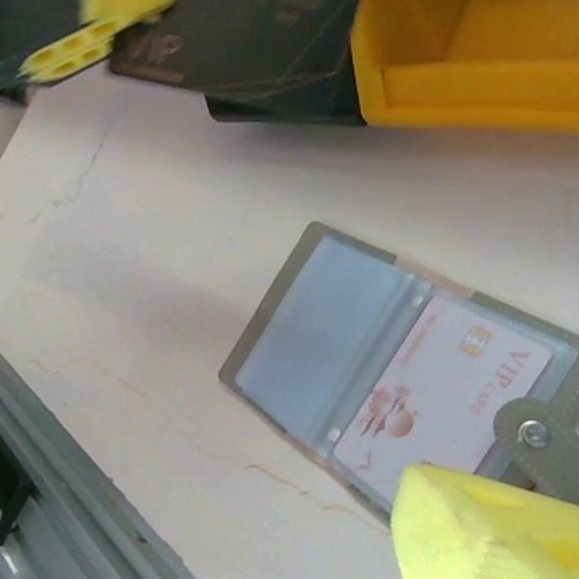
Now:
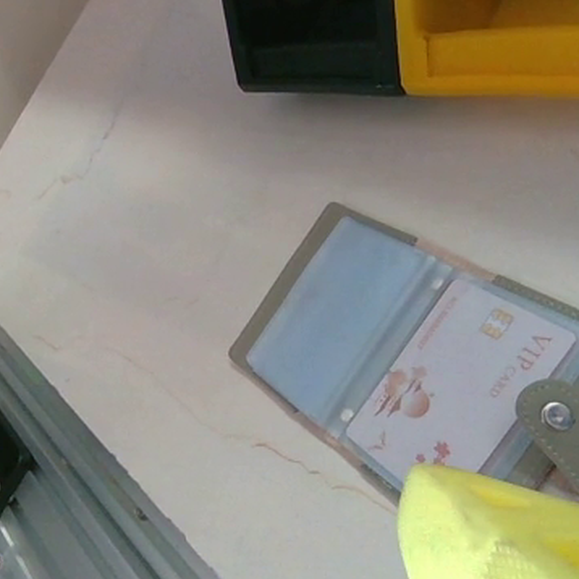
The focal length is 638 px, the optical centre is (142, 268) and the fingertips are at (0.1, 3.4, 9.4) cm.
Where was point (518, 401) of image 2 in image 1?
[496, 420]
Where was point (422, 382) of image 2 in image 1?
[406, 401]
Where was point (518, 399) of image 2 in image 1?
[496, 417]
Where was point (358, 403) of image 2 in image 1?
[344, 423]
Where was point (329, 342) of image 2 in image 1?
[314, 362]
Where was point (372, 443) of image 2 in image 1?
[359, 463]
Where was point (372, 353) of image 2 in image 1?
[357, 372]
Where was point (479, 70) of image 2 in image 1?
[437, 99]
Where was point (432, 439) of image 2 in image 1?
[417, 457]
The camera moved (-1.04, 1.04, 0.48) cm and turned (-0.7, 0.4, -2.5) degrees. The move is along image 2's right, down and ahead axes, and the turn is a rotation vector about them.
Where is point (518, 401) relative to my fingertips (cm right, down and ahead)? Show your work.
Match in image 1: (496, 420)
Lens distortion: small
Without the rotation = (496, 420) rotated by (0.7, -0.4, 2.5) degrees = (482, 426)
Disparity in x = 482 - 518 = -36 px
Pixels from centre = 482 - 142 = 340 px
Depth = (focal length * move right - pixels from centre * move ahead) / disparity = (638 * (-1.04) - 340 * 0.48) / (-36) = (-663.52 - 163.2) / (-36) = -826.72 / (-36) = 23.0 cm
Right of the camera ~ 13.7 cm
Down from the camera ~ 4.9 cm
From the fingertips = (right, down, depth) - fingertips = (13.7, 4.9, 23.0) - (0.1, 3.4, 9.4) = (13.6, 1.5, 13.6) cm
Would closing now pinch that exact spot? no
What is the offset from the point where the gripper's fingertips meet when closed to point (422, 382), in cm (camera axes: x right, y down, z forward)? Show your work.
Match in image 1: (406, 401)
Lens distortion: small
Without the rotation = (406, 401) rotated by (0.7, -0.4, 2.5) degrees = (394, 404)
Disparity in x = 394 - 422 = -28 px
Pixels from centre = 394 - 142 = 252 px
Depth = (focal length * move right - pixels from centre * move ahead) / disparity = (638 * (-1.04) - 252 * 0.48) / (-28) = (-663.52 - 120.96) / (-28) = -784.48 / (-28) = 28.0 cm
Right of the camera = (x - centre x) * depth / focal length = (422 - 142) * 28.0 / 638 = 12.3 cm
Down from the camera = (y - centre y) * depth / focal length = (382 - 268) * 28.0 / 638 = 5.0 cm
From the fingertips = (right, down, depth) - fingertips = (12.3, 5.0, 28.0) - (0.1, 3.4, 9.4) = (12.2, 1.6, 18.6) cm
Would closing now pinch that exact spot? no
